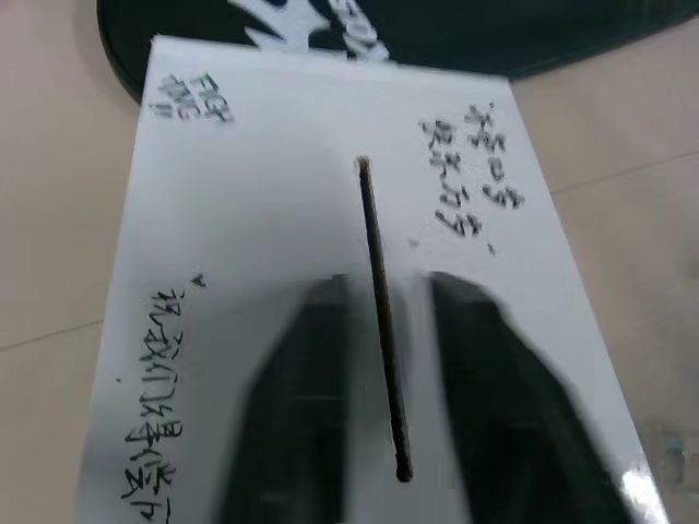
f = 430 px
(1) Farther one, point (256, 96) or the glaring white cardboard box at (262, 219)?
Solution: point (256, 96)
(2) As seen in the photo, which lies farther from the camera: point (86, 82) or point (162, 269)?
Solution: point (86, 82)
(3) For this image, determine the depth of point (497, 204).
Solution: roughly 0.14 metres
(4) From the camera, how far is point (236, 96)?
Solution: roughly 0.14 metres
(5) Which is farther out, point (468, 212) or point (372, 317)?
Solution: point (468, 212)
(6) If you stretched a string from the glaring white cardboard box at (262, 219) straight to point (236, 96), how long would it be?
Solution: roughly 0.05 metres
